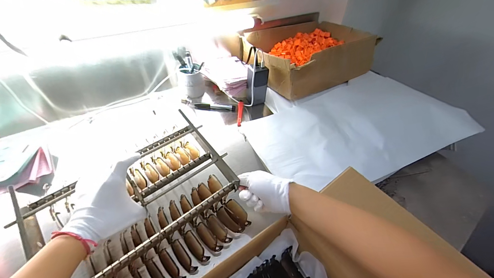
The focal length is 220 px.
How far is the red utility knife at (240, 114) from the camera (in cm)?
72.2
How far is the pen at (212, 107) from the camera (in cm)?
73.5
